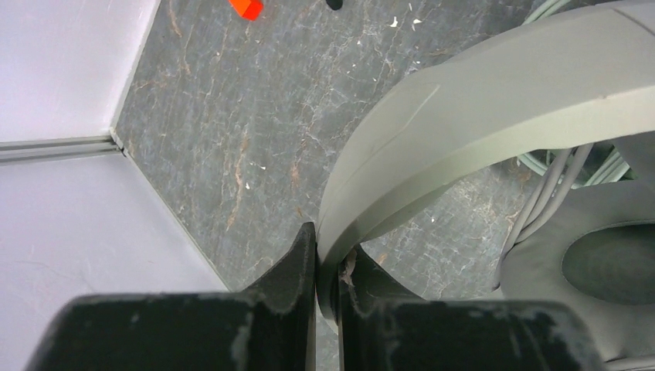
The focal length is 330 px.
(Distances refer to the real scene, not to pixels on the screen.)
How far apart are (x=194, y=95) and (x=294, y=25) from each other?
221 mm

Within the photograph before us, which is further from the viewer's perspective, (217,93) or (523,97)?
(217,93)

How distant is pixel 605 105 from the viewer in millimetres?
60

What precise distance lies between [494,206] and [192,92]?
0.480 metres

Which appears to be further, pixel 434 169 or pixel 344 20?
pixel 344 20

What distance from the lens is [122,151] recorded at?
721mm

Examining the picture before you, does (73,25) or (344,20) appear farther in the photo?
(73,25)

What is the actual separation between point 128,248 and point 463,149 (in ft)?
2.282

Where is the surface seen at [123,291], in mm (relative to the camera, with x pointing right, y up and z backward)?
(-359, -179, -566)

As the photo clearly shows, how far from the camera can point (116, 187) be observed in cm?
68.6

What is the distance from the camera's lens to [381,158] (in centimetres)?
8.6

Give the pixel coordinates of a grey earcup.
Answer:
(602, 270)

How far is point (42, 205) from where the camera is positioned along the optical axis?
22.72 inches

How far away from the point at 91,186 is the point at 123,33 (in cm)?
30.0

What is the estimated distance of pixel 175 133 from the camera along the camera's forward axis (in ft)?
1.928

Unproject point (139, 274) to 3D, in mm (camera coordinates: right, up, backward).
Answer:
(-350, -160, -600)

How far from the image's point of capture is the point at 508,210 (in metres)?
0.353

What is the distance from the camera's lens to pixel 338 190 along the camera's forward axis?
99 millimetres
